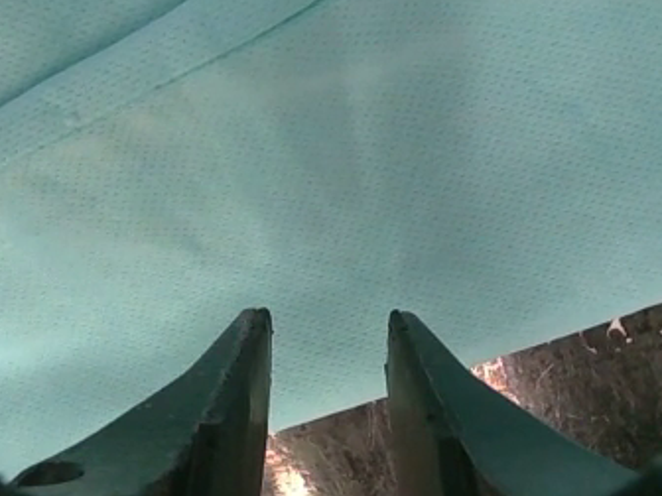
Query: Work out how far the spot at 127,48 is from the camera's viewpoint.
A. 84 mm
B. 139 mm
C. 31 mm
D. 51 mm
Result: B
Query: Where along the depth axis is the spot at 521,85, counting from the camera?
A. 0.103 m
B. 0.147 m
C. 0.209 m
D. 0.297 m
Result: B
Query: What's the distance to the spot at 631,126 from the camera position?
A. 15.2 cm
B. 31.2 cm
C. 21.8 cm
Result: A
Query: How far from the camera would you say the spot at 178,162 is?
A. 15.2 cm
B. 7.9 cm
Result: A
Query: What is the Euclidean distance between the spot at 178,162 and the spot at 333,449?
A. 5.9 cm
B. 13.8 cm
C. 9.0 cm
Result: C
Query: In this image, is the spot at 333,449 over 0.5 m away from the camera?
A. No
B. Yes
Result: A
